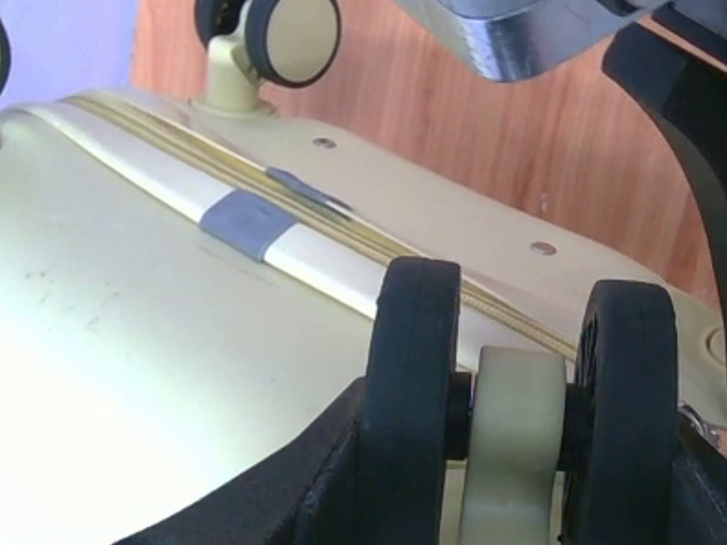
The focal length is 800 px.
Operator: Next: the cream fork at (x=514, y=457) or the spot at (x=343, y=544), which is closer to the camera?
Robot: the spot at (x=343, y=544)
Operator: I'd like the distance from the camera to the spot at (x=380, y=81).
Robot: roughly 501 millimetres
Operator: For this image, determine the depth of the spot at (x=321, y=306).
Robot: roughly 228 millimetres
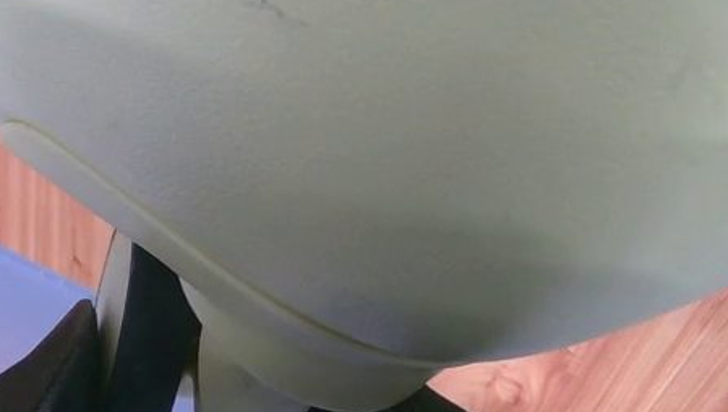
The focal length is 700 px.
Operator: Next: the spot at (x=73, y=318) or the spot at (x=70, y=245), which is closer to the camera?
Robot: the spot at (x=73, y=318)
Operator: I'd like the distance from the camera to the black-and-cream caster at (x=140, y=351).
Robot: roughly 112 millimetres
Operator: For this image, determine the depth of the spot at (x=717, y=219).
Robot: roughly 74 millimetres
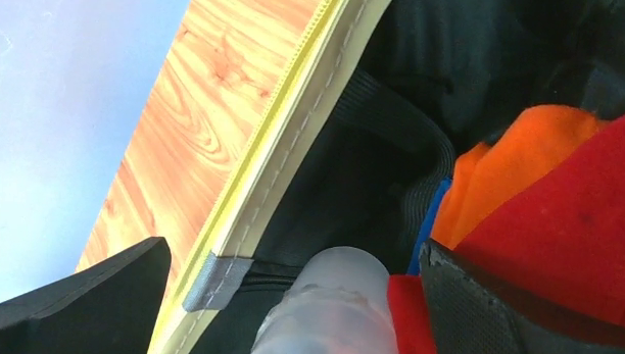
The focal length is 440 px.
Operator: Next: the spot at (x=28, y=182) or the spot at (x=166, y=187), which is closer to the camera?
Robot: the spot at (x=166, y=187)
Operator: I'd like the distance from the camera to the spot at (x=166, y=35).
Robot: roughly 513 millimetres
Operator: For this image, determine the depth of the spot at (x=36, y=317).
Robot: roughly 78 millimetres
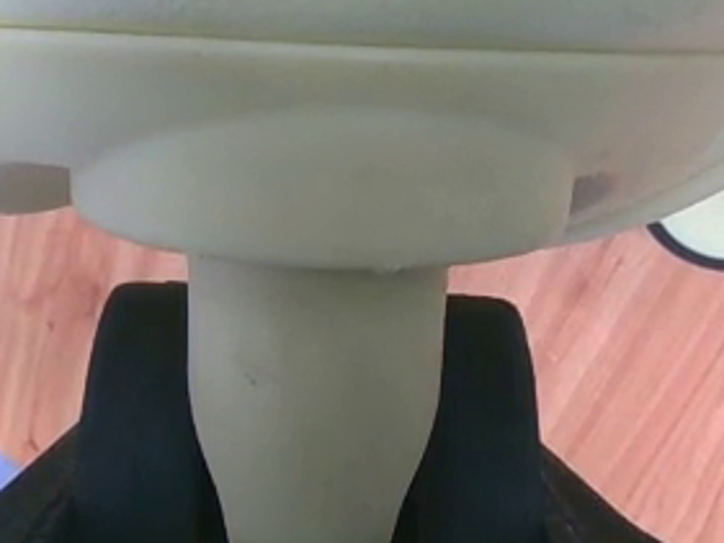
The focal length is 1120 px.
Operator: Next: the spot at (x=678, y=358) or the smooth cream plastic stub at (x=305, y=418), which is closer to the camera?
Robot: the smooth cream plastic stub at (x=305, y=418)
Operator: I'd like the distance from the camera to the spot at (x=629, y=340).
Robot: roughly 373 millimetres
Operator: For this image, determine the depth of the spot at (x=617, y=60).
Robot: roughly 74 millimetres
